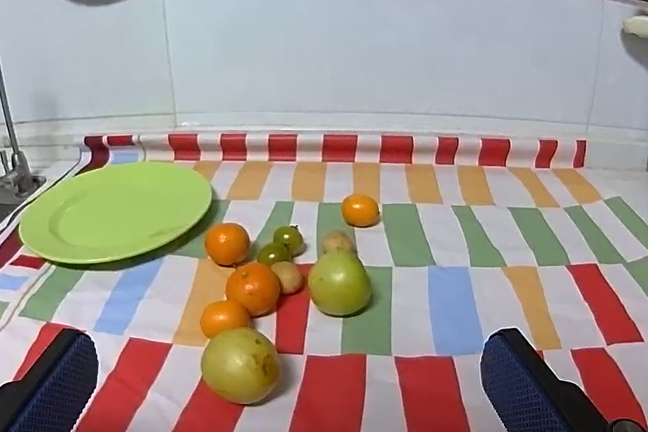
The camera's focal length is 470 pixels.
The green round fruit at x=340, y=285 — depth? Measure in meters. 0.336m.
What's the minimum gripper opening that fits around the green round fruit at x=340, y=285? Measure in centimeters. 4.5cm.
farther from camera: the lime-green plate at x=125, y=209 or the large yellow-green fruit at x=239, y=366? The lime-green plate.
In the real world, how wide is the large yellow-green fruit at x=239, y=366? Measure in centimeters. 4.9cm.
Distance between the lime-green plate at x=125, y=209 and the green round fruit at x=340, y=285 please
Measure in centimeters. 28.5cm.
